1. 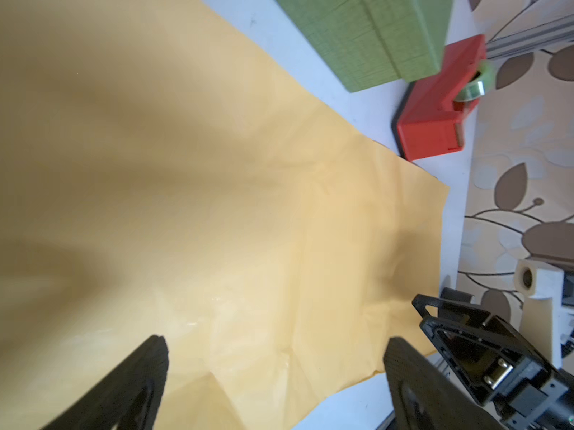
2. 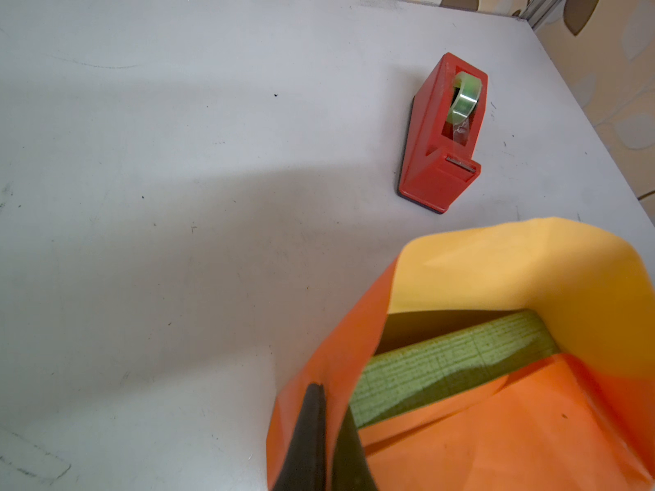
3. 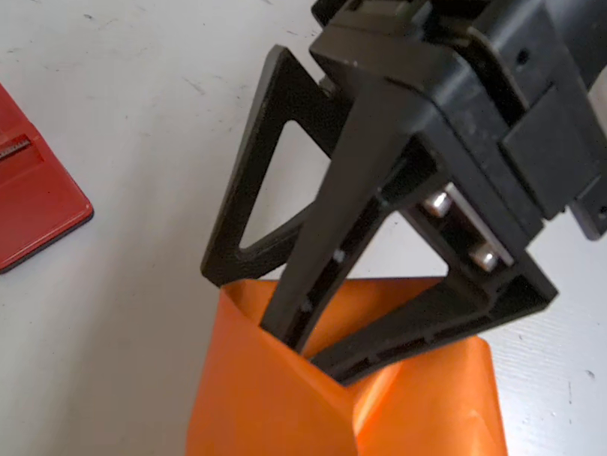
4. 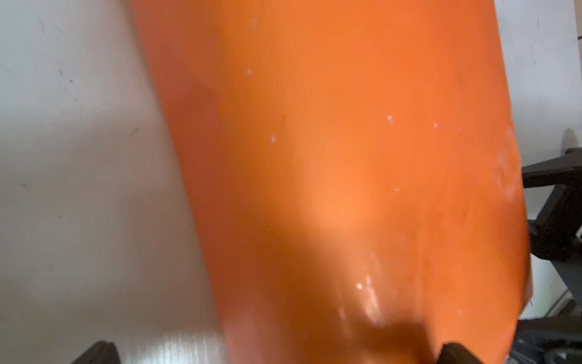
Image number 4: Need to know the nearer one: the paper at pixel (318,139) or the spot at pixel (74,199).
The paper at pixel (318,139).
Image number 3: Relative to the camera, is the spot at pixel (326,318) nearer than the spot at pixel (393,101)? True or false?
False.
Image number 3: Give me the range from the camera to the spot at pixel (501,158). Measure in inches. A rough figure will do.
4 in.
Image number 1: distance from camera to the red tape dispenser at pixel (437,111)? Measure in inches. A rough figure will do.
11 in.
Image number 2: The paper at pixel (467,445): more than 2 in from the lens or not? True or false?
True.
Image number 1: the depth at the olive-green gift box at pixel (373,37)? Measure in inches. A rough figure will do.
7 in.
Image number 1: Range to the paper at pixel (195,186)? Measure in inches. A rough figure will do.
5 in.
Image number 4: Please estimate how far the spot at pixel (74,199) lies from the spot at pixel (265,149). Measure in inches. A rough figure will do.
3 in.
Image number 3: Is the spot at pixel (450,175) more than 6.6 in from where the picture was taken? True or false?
False.
